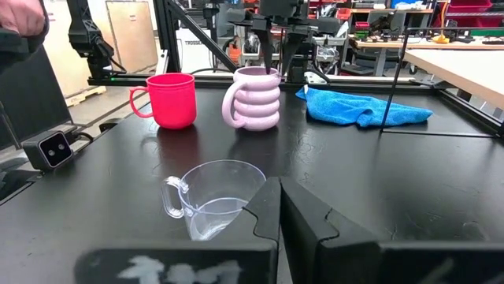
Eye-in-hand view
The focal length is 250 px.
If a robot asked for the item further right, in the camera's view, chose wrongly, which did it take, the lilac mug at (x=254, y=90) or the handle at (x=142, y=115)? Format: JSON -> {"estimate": "the handle"}
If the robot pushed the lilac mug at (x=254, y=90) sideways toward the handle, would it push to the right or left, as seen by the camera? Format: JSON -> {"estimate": "left"}
